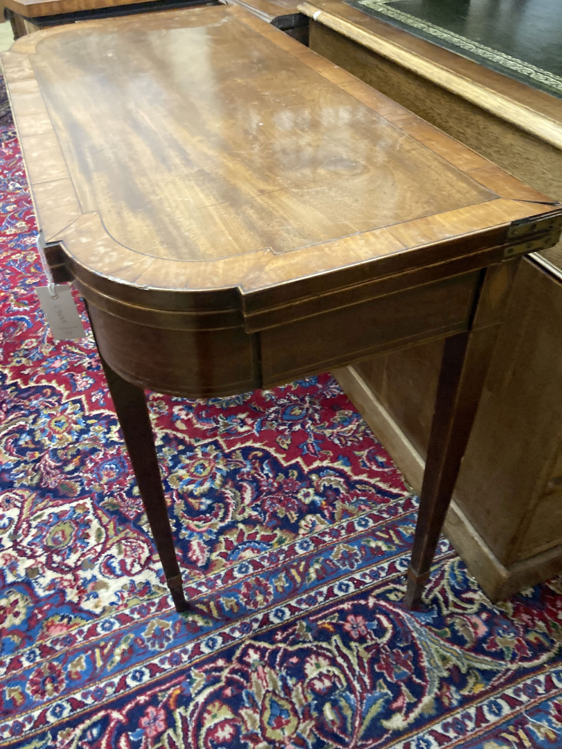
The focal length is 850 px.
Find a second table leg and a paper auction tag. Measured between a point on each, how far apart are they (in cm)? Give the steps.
Second table leg: at (147, 473), depth: about 140.3 cm
Paper auction tag: at (61, 312), depth: about 127.7 cm
Offset across the image: about 28.1 cm
Depth offset = 140.3 - 127.7 = 12.6 cm
Straight-line distance = sqrt(offset across the image^2 + depth offset^2) = sqrt(28.1^2 + 12.6^2) = 30.8 cm
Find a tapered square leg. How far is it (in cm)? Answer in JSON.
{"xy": [452, 431], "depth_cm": 131.2}
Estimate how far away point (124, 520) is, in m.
1.837
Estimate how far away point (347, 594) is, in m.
1.667
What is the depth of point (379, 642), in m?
1.581
